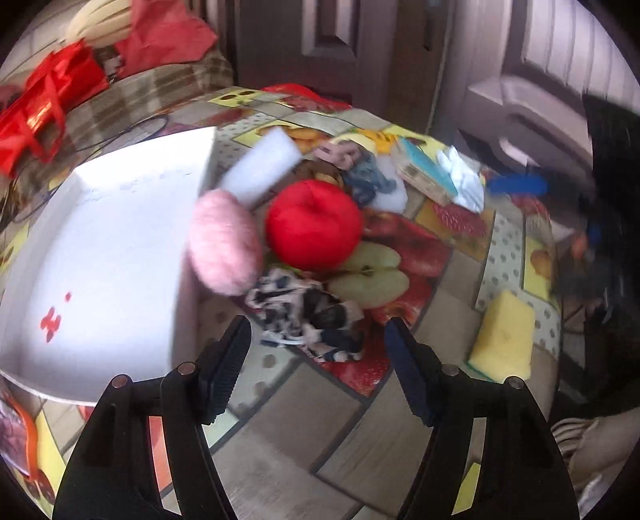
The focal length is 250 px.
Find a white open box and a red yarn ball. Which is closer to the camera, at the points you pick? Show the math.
White open box: pixel (108, 248), depth ≈ 18.0 cm
Red yarn ball: pixel (314, 224), depth ≈ 14.9 cm
Compare the depths: 14.9 < 18.0
Closer to the camera: red yarn ball
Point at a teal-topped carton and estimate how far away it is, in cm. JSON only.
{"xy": [426, 176], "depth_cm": 20.7}
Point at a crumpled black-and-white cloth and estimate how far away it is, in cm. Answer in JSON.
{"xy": [308, 316], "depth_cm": 12.4}
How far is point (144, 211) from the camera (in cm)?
21.3
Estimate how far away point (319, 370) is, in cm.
13.8
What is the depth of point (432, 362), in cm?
7.7
